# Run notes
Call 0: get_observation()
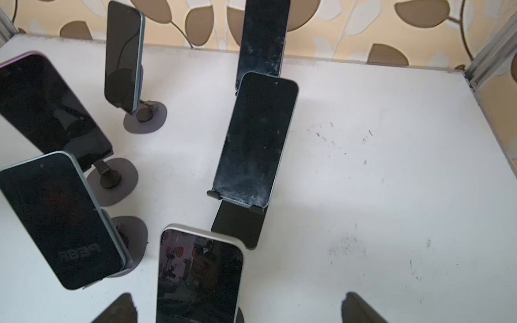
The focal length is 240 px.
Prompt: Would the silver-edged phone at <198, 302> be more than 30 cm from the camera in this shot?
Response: no

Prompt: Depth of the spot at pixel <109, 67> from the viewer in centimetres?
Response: 38.3

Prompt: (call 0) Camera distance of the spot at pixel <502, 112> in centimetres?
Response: 54.6

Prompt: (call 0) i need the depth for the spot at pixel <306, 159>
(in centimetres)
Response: 42.2

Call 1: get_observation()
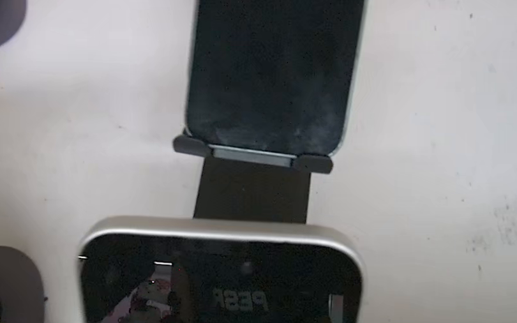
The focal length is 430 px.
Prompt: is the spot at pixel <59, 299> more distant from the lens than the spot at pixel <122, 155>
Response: no

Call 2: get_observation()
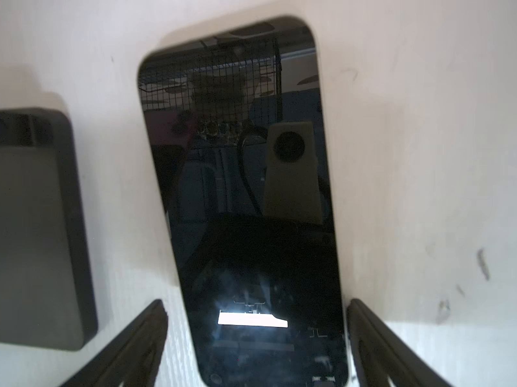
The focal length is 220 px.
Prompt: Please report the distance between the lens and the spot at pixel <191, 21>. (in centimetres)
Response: 8.8

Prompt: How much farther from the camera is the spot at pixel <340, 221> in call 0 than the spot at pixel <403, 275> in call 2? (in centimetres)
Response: 27.3

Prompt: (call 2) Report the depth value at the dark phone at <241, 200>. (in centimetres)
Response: 9.0

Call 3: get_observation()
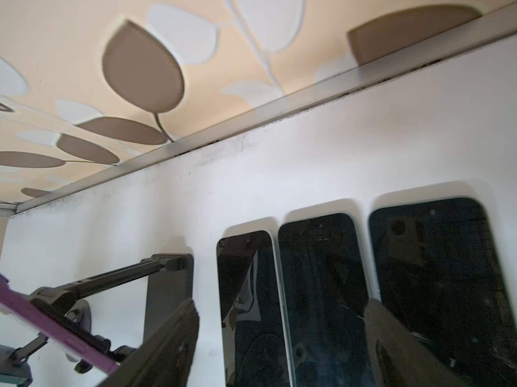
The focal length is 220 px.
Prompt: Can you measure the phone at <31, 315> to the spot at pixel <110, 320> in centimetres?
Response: 21.4

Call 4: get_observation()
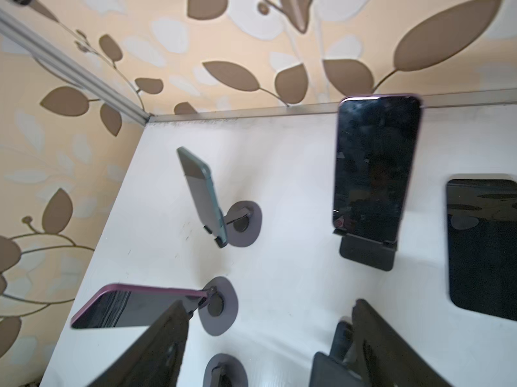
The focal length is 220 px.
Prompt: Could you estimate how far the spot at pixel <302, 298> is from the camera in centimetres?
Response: 32.7

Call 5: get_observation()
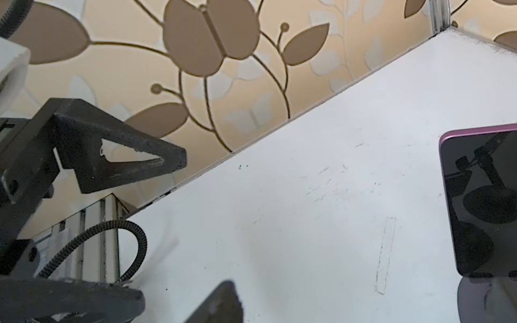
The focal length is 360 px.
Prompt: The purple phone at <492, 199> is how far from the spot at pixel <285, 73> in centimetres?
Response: 50.6

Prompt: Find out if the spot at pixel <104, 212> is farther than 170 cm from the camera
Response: no

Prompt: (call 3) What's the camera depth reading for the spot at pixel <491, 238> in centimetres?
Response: 12.0

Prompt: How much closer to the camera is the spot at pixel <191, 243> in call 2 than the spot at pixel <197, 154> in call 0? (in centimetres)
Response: 32.1

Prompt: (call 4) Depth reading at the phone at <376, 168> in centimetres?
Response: 20.7

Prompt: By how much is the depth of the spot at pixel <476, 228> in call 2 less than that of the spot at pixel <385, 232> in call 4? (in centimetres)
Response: 14.4

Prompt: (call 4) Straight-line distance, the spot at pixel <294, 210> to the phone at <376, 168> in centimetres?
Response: 18.3

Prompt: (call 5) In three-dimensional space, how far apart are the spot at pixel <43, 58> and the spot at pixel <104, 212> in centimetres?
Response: 24.3

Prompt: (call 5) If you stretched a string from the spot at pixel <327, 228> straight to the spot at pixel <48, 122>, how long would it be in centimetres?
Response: 32.3

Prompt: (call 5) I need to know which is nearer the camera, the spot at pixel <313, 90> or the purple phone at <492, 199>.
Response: purple phone at <492, 199>

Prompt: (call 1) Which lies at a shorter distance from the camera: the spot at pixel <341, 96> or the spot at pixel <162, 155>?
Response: spot at pixel <341, 96>

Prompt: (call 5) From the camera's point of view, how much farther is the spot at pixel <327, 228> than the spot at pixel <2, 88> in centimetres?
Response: 28.7

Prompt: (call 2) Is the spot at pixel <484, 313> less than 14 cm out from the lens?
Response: yes

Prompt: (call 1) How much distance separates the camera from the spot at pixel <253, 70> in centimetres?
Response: 19.5

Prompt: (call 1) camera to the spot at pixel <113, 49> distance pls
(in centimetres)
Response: 33.6

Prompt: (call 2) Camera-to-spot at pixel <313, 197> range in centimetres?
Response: 8.6

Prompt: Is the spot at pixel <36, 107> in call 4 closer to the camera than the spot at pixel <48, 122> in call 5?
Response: no

